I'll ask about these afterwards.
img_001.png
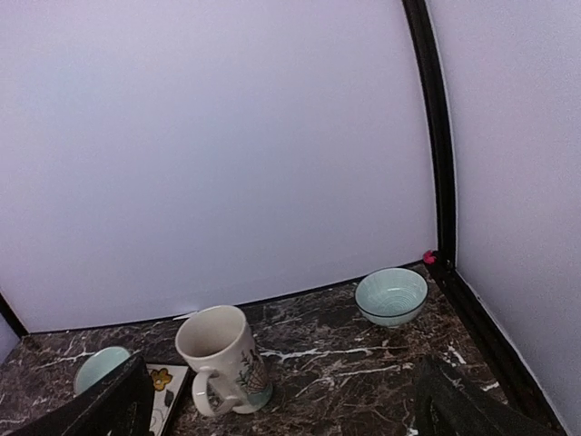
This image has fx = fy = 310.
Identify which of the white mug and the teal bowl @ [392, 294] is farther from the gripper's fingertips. the teal bowl
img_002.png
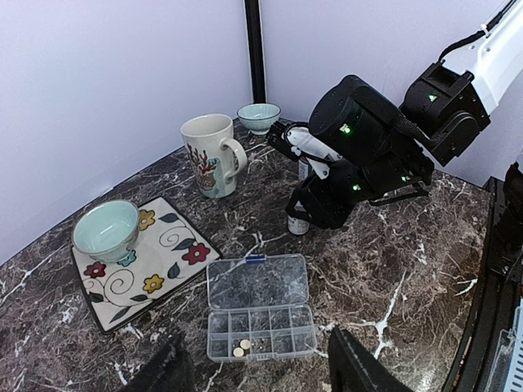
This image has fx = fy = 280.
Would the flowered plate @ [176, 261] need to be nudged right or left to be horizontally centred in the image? right
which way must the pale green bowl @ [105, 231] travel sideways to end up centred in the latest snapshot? right
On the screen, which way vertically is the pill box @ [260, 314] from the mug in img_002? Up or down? down
